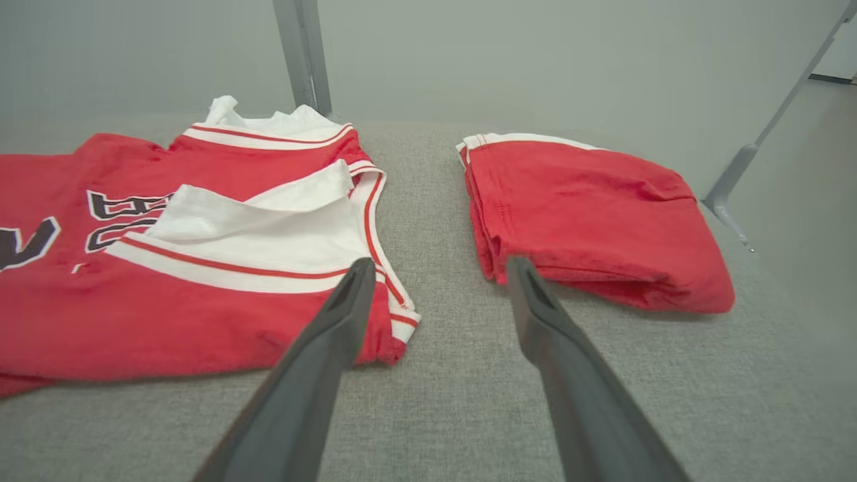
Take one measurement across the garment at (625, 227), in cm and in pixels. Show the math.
Actual size ≈ 16.1 cm
Endpoints: (471, 200), (716, 243)
Size in pixels = √((716 - 471)² + (243 - 200)²) = 249 px
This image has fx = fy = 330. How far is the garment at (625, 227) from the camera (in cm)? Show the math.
Depth = focal length · actual size / size in pixels = 330 · 16.1 / 249 = 21.3 cm
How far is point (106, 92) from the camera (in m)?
0.608
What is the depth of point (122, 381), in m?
0.155
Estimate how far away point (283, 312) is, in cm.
16.9
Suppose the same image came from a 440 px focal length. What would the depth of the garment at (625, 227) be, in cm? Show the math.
Depth = focal length · actual size / size in pixels = 440 · 16.1 / 249 = 28.4 cm
